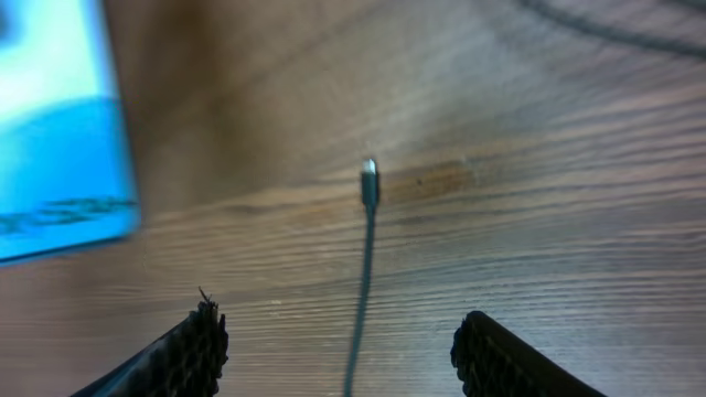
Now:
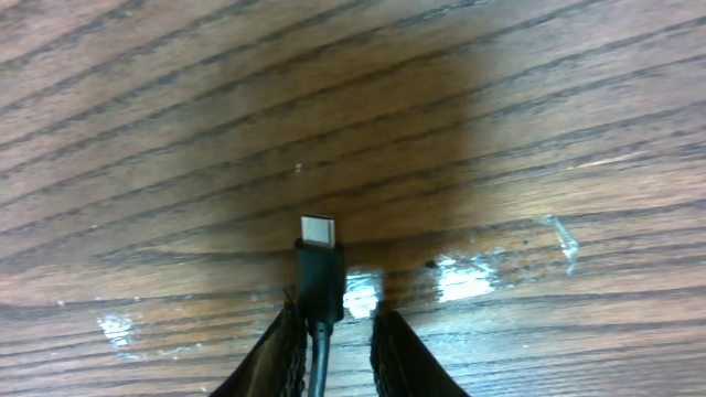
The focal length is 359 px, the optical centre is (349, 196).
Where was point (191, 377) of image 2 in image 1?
[319, 242]
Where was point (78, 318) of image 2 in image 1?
[277, 212]
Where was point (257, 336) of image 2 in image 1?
[349, 220]
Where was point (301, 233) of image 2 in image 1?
[368, 170]
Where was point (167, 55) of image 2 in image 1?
[325, 105]
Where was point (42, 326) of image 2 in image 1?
[262, 217]
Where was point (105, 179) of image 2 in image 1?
[297, 151]
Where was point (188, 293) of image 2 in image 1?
[322, 199]
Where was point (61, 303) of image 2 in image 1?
[271, 206]
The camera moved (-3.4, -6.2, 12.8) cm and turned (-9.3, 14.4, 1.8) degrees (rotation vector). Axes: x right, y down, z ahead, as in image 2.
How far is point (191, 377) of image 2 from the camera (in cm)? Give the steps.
Same point in image 1: (319, 242)
Lens distortion: small
With the camera's turn undone = (319, 242) rotated by (9.3, -14.4, -1.8) degrees = (225, 187)
Shift in y = 187 - 377 = -190 px
Pixels from centre = 187 - 196 = -9 px
Depth = (focal length · move down - pixels from centre · move ahead) / shift = (359 · (-6.2) - (-9) · 12.8) / (-190) = (-2225.8 - (-115.2)) / (-190) = -2110.6 / (-190) = 11.1 cm
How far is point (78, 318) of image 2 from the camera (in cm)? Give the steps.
Same point in image 1: (277, 212)
Lens distortion: small
With the camera's turn undone = (277, 212) rotated by (9.3, -14.4, -1.8) degrees = (175, 156)
Shift in y = 156 - 318 = -162 px
Pixels from centre = 156 - 196 = -40 px
Depth = (focal length · move down - pixels from centre · move ahead) / shift = (359 · (-6.2) - (-40) · 12.8) / (-162) = (-2225.8 - (-512)) / (-162) = -1713.8 / (-162) = 10.6 cm
